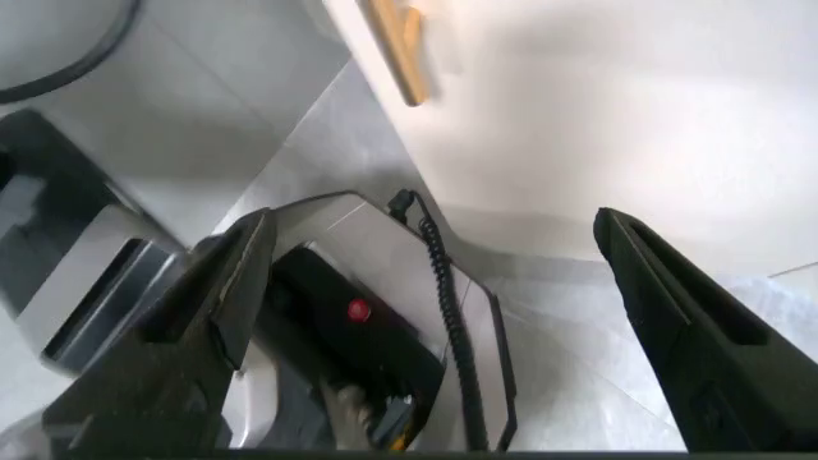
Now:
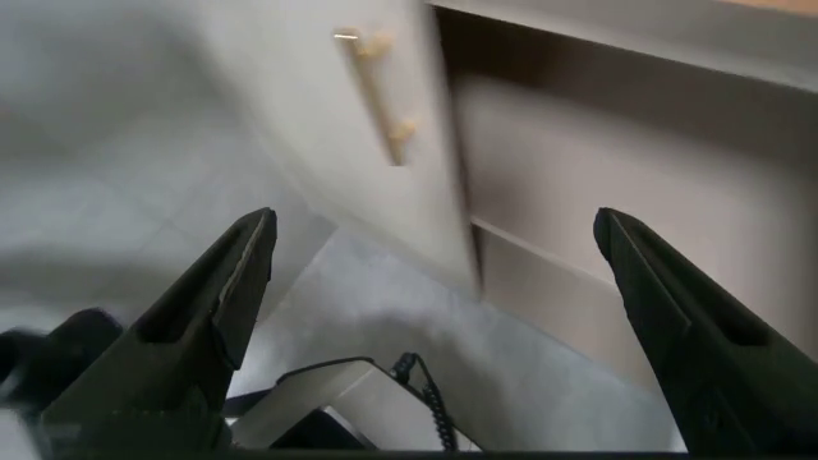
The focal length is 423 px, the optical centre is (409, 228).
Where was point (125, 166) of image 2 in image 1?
out of view
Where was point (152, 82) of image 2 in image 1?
out of view
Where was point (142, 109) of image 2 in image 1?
out of view
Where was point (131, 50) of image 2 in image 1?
out of view
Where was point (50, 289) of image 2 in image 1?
[51, 35]
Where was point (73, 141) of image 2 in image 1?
out of view
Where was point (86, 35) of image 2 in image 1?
out of view
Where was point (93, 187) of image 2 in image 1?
out of view
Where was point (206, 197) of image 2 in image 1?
out of view
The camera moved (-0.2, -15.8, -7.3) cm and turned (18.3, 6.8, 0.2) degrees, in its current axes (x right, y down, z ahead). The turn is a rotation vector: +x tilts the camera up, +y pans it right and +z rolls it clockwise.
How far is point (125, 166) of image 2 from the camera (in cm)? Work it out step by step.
Same point in image 1: out of view, so can't triangulate
Depth ≈ 58.4 cm
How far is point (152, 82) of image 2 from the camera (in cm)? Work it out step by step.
Same point in image 1: out of view, so can't triangulate
Depth ≈ 54.1 cm
